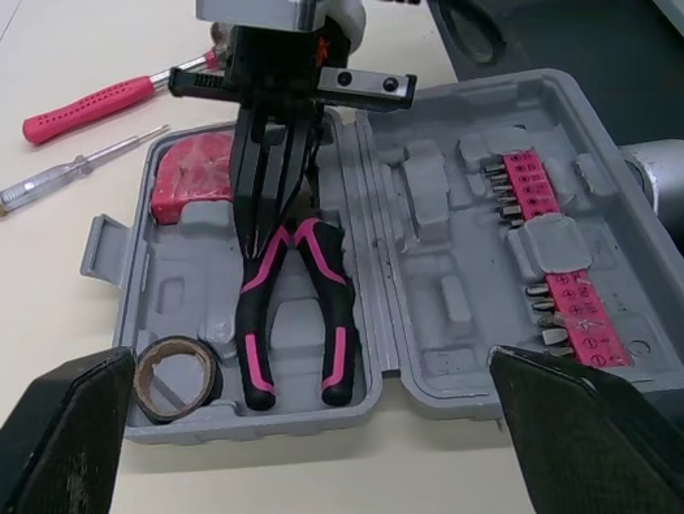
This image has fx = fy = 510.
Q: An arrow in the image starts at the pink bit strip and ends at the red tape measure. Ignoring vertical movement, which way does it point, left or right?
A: Left.
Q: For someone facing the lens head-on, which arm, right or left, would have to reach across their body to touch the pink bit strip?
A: Right.
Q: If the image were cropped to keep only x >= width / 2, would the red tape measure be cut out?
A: Yes.
